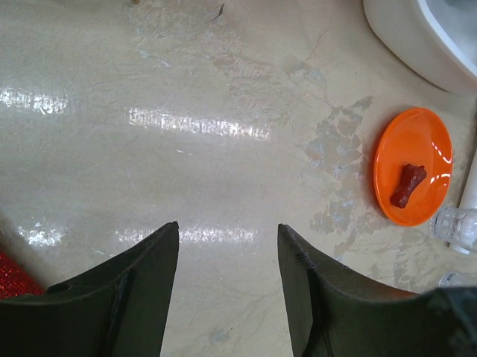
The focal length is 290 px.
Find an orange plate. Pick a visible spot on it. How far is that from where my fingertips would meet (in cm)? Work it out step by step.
Where the fingertips would meet: at (227, 228), depth ~ 14.8 cm
Orange plate: at (406, 137), depth ~ 36.8 cm
Forward = object depth - fingertip depth = 36.8 - 14.8 = 22.0 cm
Right of the fingertips ~ 21.7 cm
Down from the fingertips ~ -7.9 cm
Total distance = sqrt(forward**2 + right**2 + down**2) = sqrt(22.0**2 + 21.7**2 + (-7.9)**2) = 31.9 cm
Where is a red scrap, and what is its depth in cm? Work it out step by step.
Pixel: (407, 184)
Edge pixels: (400, 208), (416, 166)
Size in the image = sqrt((416 - 400)**2 + (208 - 166)**2) = 45 px
Real size ~ 5.7 cm
Distance from the camera = focal length * real size / size in the image = 290 * 5.7 / 45 = 36.7 cm
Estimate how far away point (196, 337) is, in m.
0.279
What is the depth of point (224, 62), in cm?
26.5
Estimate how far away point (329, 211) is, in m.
0.336
